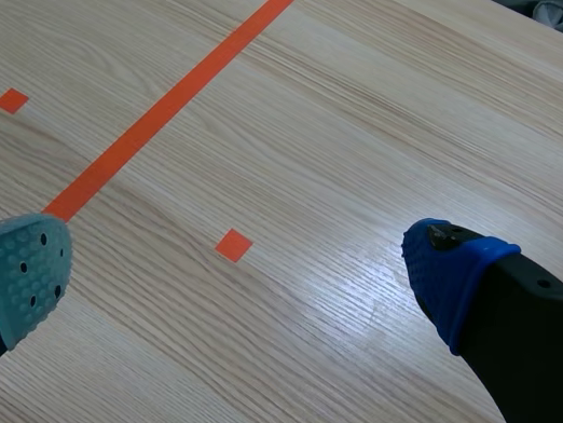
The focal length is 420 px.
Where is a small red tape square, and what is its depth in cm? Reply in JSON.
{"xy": [234, 244], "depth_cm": 30.5}
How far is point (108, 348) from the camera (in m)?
0.264
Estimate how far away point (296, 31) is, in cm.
40.7
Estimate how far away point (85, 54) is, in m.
0.365
